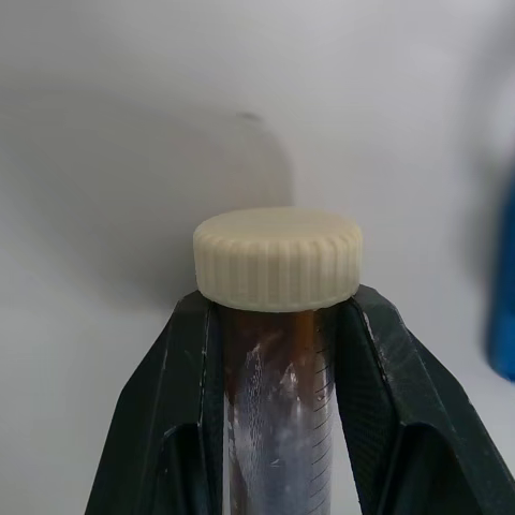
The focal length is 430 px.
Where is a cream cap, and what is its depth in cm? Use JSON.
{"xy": [277, 258], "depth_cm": 7.1}
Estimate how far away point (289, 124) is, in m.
0.09
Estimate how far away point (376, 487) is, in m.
0.07
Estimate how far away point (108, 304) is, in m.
0.10
